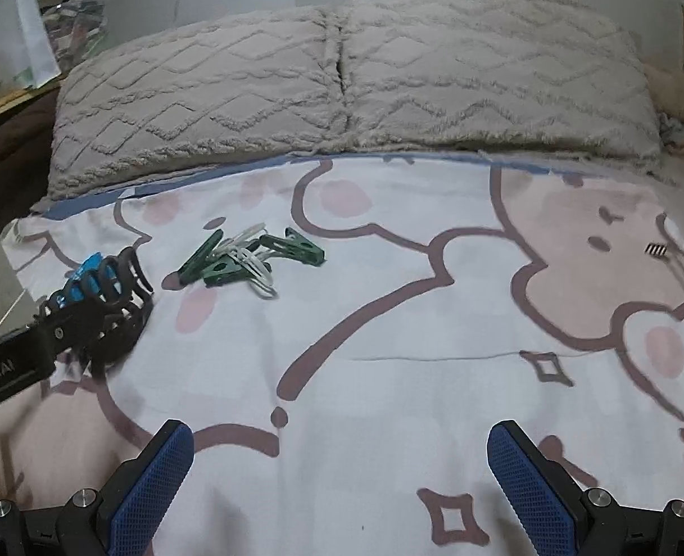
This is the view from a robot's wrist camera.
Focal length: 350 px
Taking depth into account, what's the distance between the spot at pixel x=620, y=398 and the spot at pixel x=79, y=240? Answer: approximately 56.2 cm
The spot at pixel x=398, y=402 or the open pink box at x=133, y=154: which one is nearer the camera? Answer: not in this picture
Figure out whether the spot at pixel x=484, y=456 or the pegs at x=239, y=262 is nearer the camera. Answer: the spot at pixel x=484, y=456
